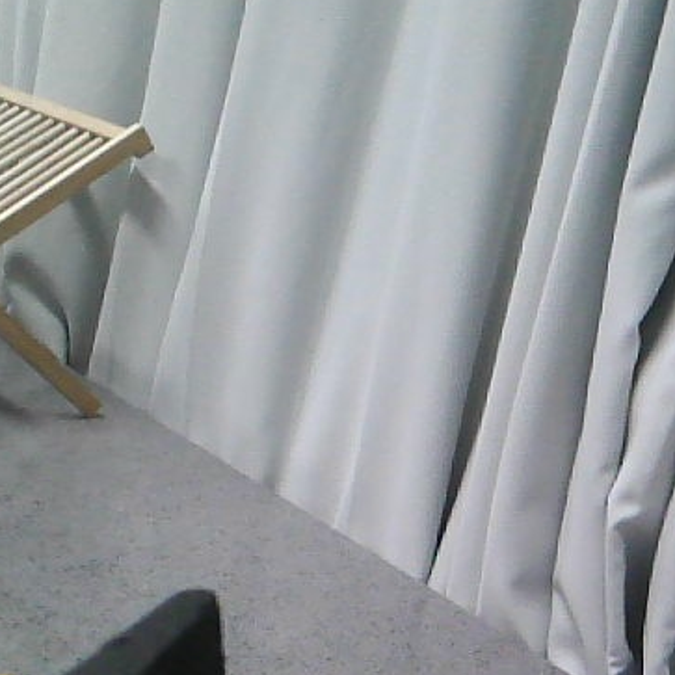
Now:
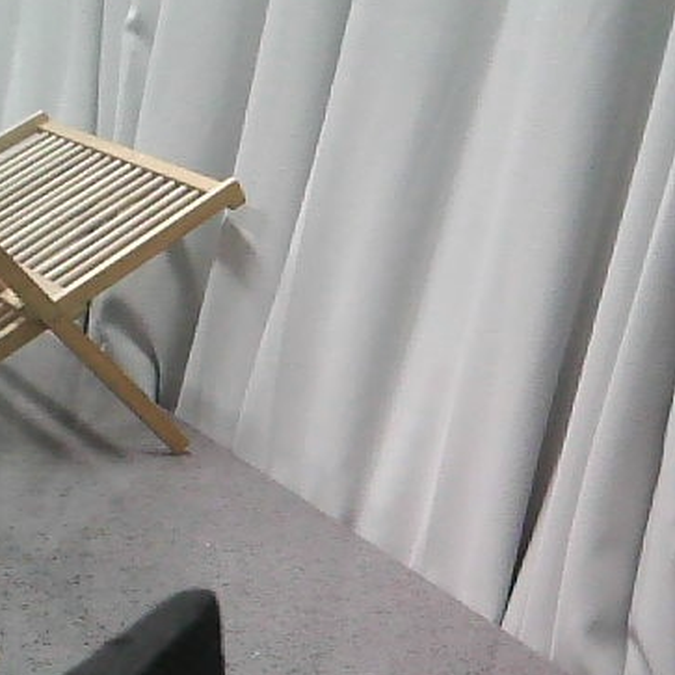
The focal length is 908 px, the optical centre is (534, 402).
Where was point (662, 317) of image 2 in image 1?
[583, 267]
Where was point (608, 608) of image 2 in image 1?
[533, 562]
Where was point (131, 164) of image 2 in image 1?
[30, 110]
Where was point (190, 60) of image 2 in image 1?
[91, 1]
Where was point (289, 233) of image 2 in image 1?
[200, 184]
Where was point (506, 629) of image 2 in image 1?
[432, 586]
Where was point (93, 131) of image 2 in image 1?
out of view
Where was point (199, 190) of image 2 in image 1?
[104, 137]
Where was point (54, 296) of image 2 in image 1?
out of view
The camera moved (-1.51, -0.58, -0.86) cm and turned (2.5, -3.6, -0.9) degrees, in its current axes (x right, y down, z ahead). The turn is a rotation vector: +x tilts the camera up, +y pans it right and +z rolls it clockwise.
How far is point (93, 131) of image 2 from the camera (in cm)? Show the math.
Same point in image 1: out of view, so can't triangulate
Depth by eye ~ 108.2 cm
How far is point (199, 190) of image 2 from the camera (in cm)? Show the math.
Same point in image 1: (104, 137)
Lens distortion: small
With the camera's turn undone = (104, 137) rotated by (-2.5, 3.6, 0.9) degrees = (180, 180)
Disparity in x = 180 - 199 = -19 px
Pixels from centre = 180 - 534 = -354 px
Depth = (focal length * move right - pixels from centre * move ahead) / disparity = (908 * (-1.51) - (-354) * (-0.86)) / (-19) = (-1371.08 - 304.44) / (-19) = -1675.52 / (-19) = 88.2 cm
